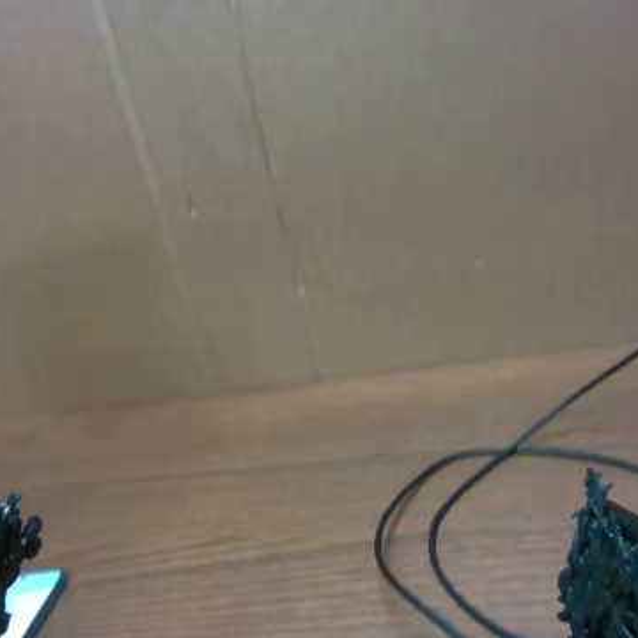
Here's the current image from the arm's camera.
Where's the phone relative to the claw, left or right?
Left
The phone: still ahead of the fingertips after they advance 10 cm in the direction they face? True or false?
True
